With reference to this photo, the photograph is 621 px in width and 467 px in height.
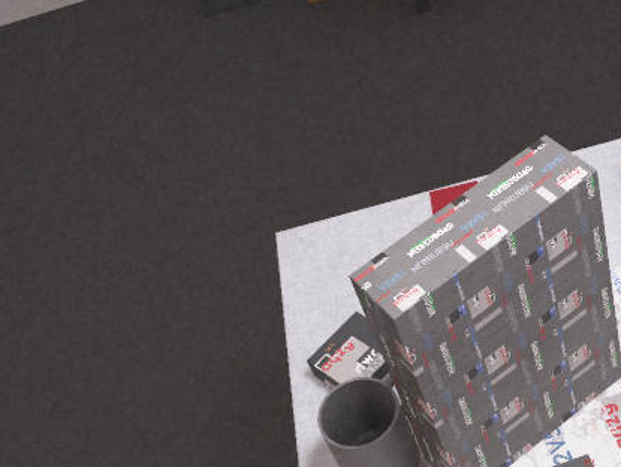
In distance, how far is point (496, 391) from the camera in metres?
0.94

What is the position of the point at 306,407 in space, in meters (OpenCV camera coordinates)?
(-0.005, 0.183, 1.139)

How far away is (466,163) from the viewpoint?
8.037 feet

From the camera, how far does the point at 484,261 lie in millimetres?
827

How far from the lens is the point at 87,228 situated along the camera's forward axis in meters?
2.67

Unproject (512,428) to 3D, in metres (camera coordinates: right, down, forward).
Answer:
(0.185, 0.179, 0.987)

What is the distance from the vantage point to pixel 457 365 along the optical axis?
88.3 cm

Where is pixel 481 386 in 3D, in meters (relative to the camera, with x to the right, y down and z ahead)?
(0.145, 0.131, 0.920)

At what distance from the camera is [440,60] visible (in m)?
2.71

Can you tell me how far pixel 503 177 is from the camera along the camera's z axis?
2.844 feet

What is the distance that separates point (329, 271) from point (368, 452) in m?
0.31

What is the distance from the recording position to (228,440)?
84.28 inches

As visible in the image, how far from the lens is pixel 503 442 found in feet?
3.25
